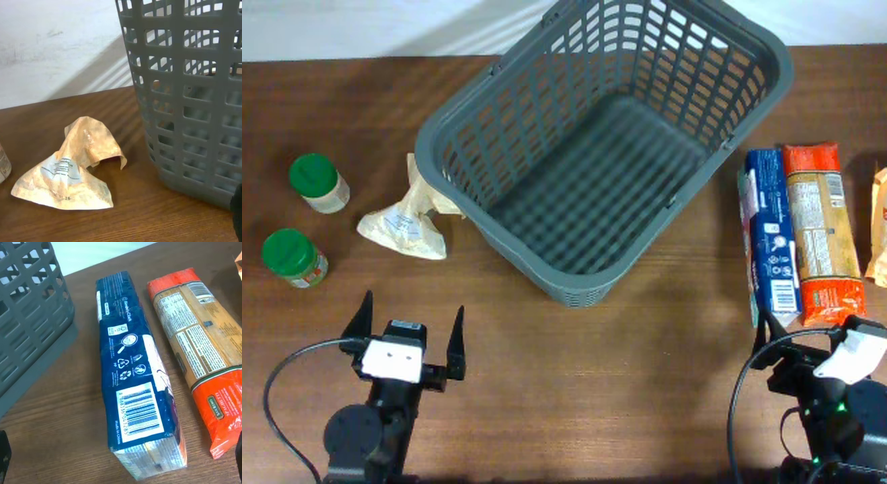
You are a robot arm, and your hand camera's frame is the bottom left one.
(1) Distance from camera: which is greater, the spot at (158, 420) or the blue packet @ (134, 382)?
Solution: blue packet @ (134, 382)
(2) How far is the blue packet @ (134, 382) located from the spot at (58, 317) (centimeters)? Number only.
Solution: 19.1
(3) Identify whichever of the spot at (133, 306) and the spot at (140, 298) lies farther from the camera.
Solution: spot at (140, 298)
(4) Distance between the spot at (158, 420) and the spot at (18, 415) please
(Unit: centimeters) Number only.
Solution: 22.0
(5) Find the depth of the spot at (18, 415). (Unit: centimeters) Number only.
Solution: 29.8
